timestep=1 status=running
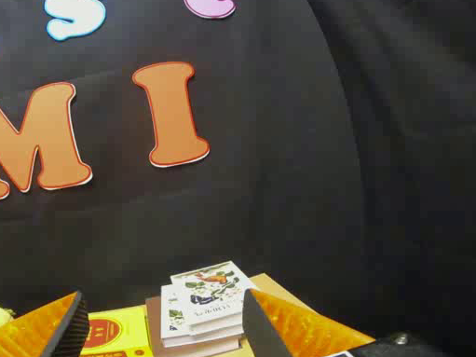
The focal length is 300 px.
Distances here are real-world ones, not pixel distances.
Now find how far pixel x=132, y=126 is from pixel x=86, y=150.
approximately 14.5 cm
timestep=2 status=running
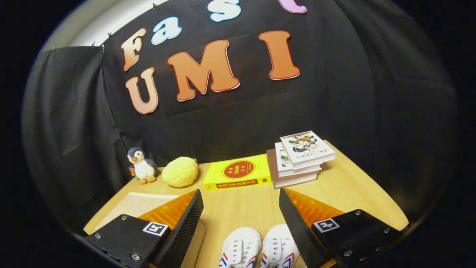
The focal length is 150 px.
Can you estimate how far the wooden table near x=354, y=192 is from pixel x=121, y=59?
approximately 155.8 cm
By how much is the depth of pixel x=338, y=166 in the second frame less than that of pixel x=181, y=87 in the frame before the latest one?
32.1 cm
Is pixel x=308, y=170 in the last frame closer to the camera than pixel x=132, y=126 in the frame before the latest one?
yes
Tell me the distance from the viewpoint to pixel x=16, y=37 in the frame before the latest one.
approximately 64.3 cm
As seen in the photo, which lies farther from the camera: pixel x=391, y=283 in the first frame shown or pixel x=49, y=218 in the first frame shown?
pixel x=391, y=283 in the first frame shown
